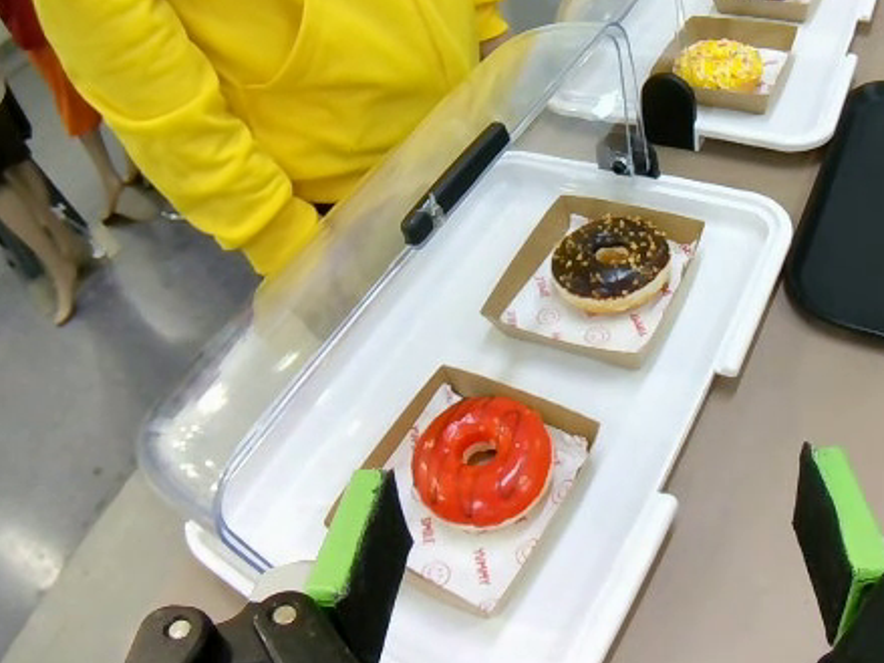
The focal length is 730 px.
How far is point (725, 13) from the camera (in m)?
0.858
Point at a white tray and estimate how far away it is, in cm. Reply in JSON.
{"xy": [528, 661], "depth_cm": 37.8}
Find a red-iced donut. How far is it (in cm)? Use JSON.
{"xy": [484, 460], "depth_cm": 45.7}
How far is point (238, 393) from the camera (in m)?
0.337
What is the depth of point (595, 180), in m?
0.656
